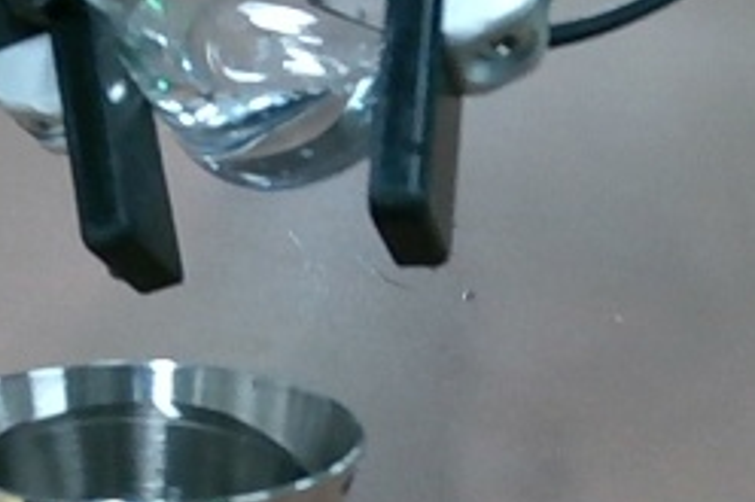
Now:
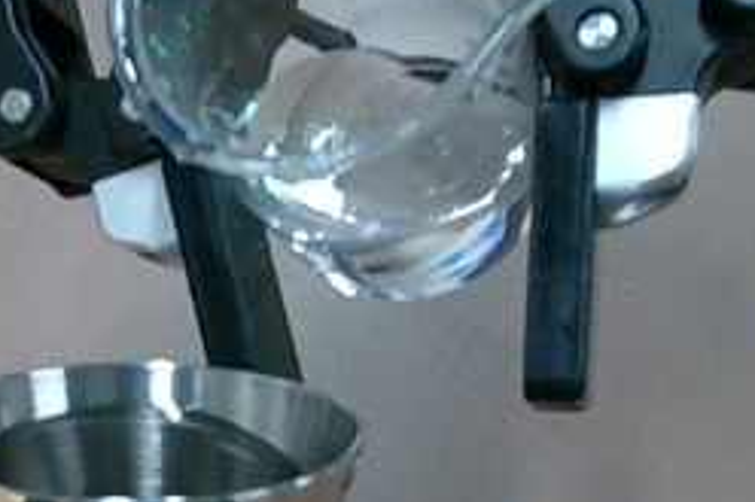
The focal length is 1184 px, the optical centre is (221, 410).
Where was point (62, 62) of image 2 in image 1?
moved
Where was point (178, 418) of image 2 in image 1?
moved
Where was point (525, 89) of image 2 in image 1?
moved
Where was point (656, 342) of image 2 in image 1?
[650, 376]
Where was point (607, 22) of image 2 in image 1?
moved
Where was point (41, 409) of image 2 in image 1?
moved
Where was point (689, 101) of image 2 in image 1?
moved
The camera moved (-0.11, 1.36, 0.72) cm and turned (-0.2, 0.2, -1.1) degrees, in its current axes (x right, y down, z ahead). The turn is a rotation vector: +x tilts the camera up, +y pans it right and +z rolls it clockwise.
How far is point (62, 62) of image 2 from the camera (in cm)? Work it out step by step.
Same point in image 1: it moved, so can't triangulate
Depth ≈ 20.0 cm
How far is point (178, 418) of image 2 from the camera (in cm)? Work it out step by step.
Same point in image 1: it moved, so can't triangulate
Depth ≈ 14.3 cm
